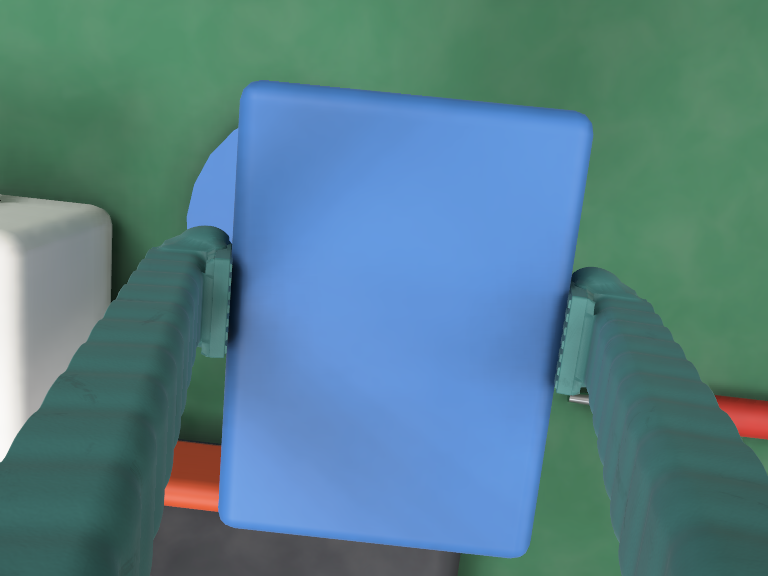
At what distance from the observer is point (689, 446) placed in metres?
0.142

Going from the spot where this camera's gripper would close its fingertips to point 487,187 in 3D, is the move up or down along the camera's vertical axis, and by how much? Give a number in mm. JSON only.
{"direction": "up", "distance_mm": 43}

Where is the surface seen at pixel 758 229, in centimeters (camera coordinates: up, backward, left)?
(4.3, -54.1, -27.8)

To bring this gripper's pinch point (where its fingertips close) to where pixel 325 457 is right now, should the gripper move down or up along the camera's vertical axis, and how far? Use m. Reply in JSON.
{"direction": "down", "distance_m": 0.060}

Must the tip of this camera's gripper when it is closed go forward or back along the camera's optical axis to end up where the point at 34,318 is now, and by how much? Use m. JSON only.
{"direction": "forward", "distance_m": 0.142}

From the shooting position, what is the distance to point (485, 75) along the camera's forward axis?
1.720 feet

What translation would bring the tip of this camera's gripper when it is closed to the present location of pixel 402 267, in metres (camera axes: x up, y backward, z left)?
(0.015, 0.032, -0.002)

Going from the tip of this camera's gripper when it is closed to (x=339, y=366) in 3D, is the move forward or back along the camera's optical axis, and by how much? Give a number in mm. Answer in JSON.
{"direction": "back", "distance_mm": 23}

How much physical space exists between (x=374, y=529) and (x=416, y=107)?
0.544ft

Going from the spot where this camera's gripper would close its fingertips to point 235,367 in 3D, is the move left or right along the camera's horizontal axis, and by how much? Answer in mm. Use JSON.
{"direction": "left", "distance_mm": 62}

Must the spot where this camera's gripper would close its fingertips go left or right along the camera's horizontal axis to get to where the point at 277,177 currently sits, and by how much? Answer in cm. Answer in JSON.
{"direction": "left", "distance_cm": 4.4}

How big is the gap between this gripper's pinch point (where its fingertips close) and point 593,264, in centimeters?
29.4

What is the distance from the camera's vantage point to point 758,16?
50.8 cm

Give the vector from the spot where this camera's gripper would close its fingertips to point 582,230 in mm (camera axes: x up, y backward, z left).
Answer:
(50, -244, -144)

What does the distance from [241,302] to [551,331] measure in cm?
11.7

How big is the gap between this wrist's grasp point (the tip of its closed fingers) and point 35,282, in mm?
256

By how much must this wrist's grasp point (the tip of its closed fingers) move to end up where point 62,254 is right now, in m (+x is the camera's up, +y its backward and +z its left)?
(0.029, -0.169, 0.213)

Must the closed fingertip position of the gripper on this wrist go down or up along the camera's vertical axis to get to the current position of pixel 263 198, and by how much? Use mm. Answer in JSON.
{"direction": "up", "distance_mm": 40}

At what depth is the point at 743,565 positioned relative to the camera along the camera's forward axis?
0.102m
